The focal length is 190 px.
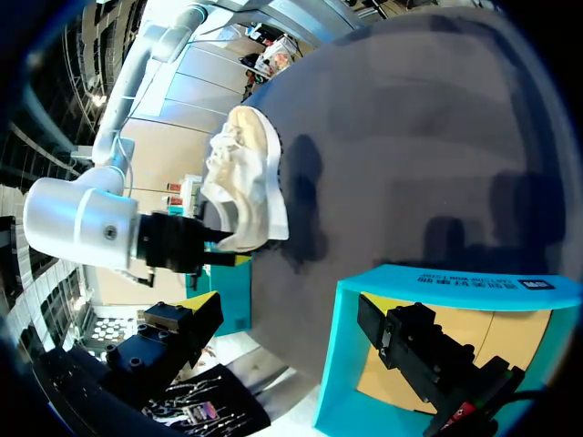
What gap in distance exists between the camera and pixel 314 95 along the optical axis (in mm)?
433

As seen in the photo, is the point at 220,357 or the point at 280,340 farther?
the point at 220,357

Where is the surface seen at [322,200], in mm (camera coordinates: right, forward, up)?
(69, 405, 48)

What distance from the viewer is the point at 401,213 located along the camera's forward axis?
27.8cm

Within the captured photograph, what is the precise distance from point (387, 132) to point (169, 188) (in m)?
2.153

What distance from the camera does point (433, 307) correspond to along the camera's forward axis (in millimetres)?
217

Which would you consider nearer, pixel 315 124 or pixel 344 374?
pixel 344 374

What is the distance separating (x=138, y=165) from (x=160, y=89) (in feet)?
2.931

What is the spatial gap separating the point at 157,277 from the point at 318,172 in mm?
2654

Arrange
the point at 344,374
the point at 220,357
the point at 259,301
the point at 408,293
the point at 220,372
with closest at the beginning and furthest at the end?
the point at 408,293, the point at 344,374, the point at 259,301, the point at 220,372, the point at 220,357

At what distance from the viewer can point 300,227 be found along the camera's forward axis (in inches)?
17.61

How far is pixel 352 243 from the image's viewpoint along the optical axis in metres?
0.343

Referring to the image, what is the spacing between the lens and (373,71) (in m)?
0.302

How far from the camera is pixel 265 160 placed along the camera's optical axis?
1.000ft

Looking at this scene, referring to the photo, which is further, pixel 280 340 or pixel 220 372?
pixel 220 372

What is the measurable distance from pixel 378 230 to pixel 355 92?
31.0 cm

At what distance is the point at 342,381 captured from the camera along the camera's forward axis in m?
0.223

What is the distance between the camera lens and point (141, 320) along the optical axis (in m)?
2.798

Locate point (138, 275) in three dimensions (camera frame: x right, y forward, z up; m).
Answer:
(-2.006, 1.891, -0.691)

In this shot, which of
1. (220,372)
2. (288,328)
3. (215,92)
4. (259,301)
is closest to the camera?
(288,328)

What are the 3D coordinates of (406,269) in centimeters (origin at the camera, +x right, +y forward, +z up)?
(17.6, 24.6, -6.9)

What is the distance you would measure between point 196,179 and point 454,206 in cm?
197.9

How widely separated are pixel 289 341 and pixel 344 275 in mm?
260
